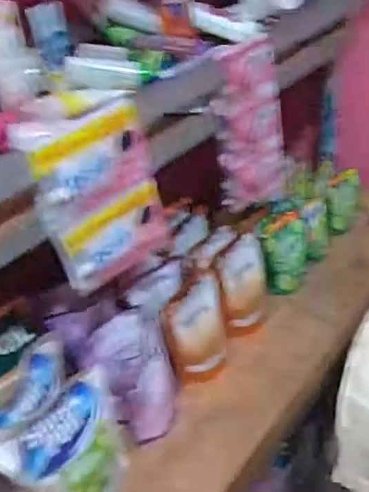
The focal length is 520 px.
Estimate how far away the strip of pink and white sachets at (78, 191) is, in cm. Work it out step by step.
Endpoints: (61, 91), (124, 271)
Actual size ≈ 21.8 cm
Size in the image = √((124 − 61)² + (271 − 91)²) = 191 px
Depth = focal length × actual size / size in the image = 520 × 21.8 / 191 = 59.4 cm
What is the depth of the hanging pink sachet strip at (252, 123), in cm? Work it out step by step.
Endpoints: (239, 43), (258, 203)
Actual size ≈ 24.1 cm
Size in the image = √((258 − 239)² + (203 − 43)²) = 161 px
Depth = focal length × actual size / size in the image = 520 × 24.1 / 161 = 77.8 cm
